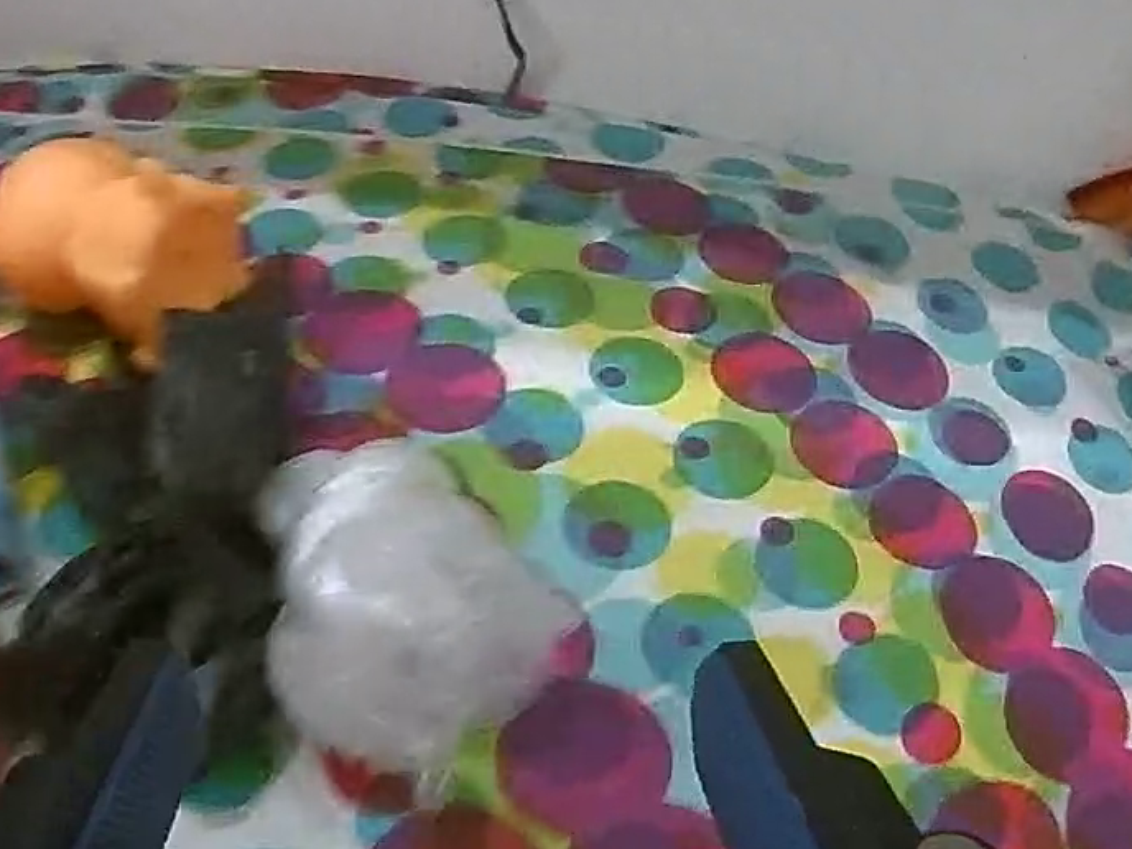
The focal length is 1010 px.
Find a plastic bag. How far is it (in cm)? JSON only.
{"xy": [412, 630], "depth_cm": 16.6}
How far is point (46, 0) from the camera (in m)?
0.357
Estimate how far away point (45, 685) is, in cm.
16.4
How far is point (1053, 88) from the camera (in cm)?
28.1
